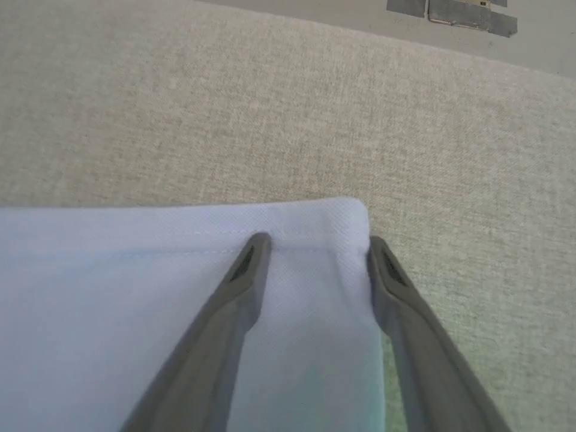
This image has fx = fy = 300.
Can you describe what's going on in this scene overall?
Two dark gripper fingers reach in from the bottom of the view, on either side of the edge of a pale, bluish-white piece of fabric near its corner. The fabric lies on a grey-beige textured surface, and part of a metallic fitting shows at the top right.

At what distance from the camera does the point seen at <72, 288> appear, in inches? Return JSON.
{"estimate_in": 4.1}

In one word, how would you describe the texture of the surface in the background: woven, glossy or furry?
Woven

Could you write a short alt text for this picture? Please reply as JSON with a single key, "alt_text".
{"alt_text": "Two dark gripper fingers at the corner of a pale folded cloth on a grey-beige textured surface"}

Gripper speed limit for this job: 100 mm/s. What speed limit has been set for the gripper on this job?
100 mm/s

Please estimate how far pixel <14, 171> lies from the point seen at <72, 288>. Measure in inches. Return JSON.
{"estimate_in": 2.2}

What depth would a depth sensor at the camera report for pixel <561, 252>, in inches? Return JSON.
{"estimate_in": 4.2}

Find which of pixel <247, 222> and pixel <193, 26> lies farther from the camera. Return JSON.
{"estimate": "pixel <193, 26>"}

